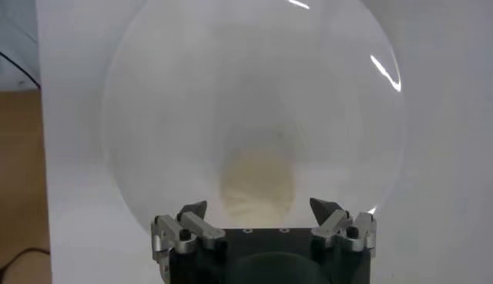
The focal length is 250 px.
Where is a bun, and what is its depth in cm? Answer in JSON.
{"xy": [258, 184], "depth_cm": 27.6}
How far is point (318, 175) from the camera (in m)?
0.289
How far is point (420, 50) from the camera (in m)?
0.308
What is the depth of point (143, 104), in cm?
23.3
